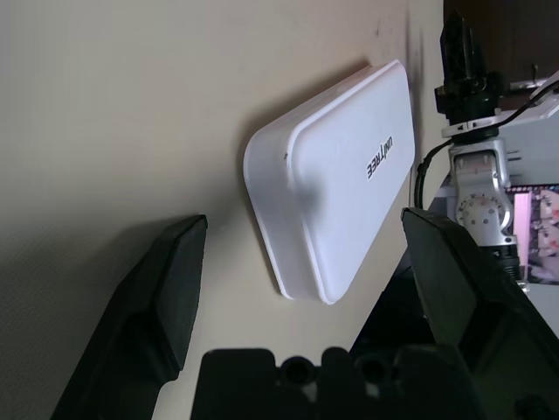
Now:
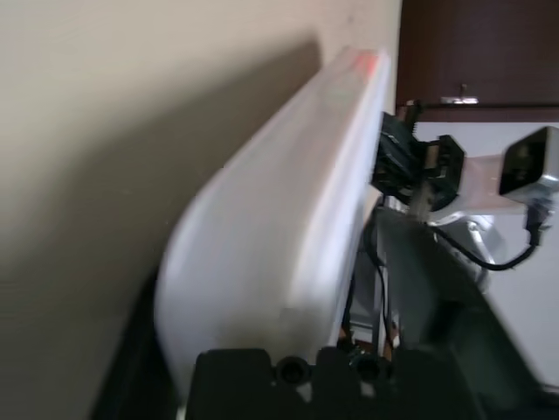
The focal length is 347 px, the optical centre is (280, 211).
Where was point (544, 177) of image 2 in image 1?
out of view
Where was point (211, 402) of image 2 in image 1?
on the gripper
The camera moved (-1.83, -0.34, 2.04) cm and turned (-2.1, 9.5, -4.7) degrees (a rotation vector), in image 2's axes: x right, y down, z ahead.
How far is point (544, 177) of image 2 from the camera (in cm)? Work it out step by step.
Same point in image 1: out of view, so can't triangulate
Depth by eye ≈ 21.6 cm
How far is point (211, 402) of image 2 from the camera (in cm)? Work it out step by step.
Same point in image 1: it moves with the camera, so can't triangulate
Depth by eye ≈ 5.7 cm
